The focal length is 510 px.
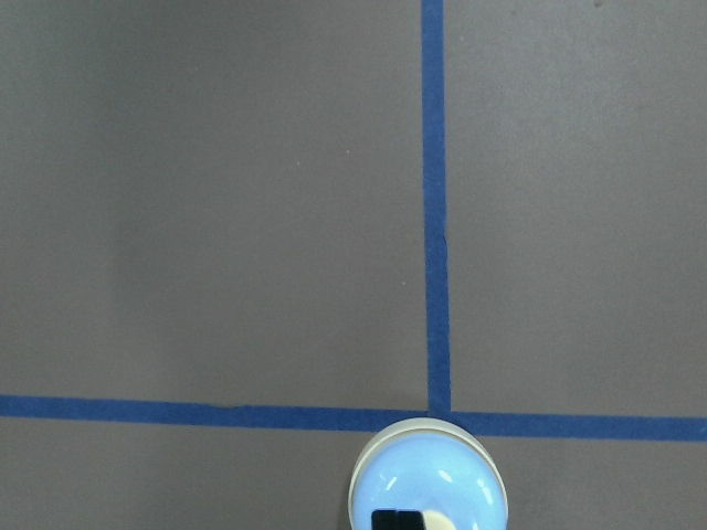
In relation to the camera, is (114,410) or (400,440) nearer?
(400,440)

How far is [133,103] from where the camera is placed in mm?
249

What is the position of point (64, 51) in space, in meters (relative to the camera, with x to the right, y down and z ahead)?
(-0.145, -0.106, 0.254)

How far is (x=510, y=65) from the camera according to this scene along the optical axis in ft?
0.766

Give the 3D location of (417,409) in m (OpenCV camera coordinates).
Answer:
(0.028, 0.065, 0.225)

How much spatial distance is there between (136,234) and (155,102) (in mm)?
65

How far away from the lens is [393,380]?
22.7cm

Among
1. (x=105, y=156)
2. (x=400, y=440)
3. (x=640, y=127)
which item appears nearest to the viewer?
(x=400, y=440)

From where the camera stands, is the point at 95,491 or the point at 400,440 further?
the point at 95,491

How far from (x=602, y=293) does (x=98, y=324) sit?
23.1 centimetres

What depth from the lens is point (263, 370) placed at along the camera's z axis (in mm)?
233

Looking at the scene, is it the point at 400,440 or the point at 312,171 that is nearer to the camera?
the point at 400,440

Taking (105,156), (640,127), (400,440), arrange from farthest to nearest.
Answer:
1. (105,156)
2. (640,127)
3. (400,440)

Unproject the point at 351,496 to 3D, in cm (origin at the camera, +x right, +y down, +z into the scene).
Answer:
(-0.1, 9.3, 20.2)

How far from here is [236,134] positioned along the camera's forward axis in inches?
9.55

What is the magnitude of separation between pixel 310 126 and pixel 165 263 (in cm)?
9.4

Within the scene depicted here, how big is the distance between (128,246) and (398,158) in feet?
0.440

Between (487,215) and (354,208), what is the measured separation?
0.060 metres

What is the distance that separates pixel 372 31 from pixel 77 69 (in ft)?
0.483

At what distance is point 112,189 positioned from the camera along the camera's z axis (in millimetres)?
246

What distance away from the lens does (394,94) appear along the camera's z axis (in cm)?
23.7

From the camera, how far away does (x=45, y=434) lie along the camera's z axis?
239 millimetres

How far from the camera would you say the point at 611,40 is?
23.0 cm
